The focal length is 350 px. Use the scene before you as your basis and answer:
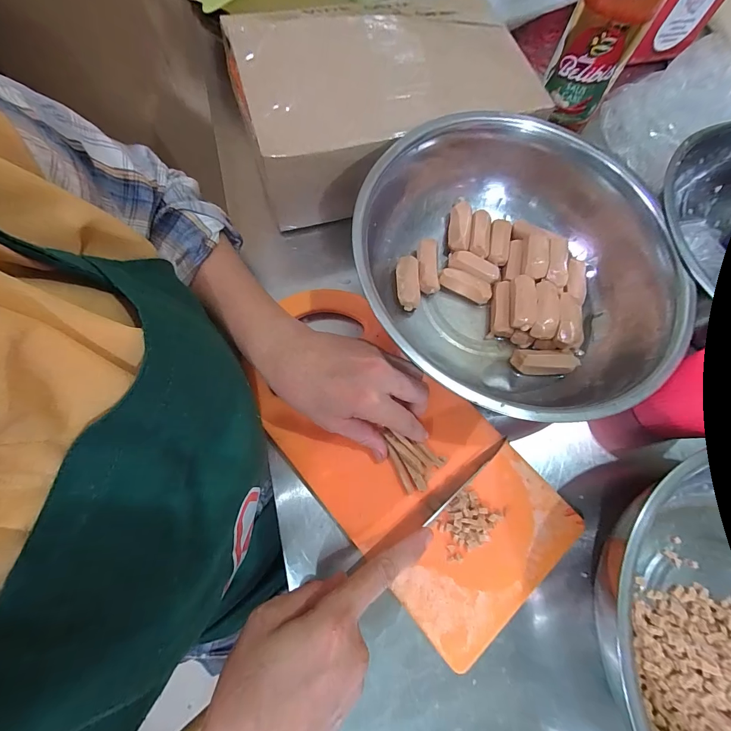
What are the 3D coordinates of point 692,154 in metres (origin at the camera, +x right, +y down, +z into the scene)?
(0.318, -0.206, 0.344)

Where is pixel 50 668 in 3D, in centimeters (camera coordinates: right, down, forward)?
(-11.6, 11.2, 13.1)

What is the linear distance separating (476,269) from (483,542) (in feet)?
0.76

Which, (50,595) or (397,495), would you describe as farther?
(397,495)

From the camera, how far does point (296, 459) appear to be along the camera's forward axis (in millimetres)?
279

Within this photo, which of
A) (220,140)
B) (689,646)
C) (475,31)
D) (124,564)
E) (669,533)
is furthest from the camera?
(220,140)

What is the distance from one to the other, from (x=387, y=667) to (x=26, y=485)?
0.814 feet

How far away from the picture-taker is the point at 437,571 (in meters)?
0.26

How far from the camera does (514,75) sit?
0.31m

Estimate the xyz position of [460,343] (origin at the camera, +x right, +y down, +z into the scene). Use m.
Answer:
(0.087, -0.020, 0.323)

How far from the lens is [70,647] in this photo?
0.448 feet

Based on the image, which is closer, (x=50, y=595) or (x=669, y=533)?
(x=50, y=595)

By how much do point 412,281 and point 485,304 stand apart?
0.250 ft

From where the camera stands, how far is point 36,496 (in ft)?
0.47

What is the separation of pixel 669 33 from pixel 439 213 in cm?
40.6

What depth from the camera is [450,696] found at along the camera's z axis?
243 millimetres

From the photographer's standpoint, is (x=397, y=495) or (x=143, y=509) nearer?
(x=143, y=509)

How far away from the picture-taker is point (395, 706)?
0.792ft

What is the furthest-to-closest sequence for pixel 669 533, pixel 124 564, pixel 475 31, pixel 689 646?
pixel 475 31
pixel 669 533
pixel 689 646
pixel 124 564

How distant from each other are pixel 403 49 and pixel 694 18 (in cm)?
42.1

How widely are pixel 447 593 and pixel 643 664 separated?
14.4 centimetres

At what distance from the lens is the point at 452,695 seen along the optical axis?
24.3 cm

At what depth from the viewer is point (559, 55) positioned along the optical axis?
0.36 metres
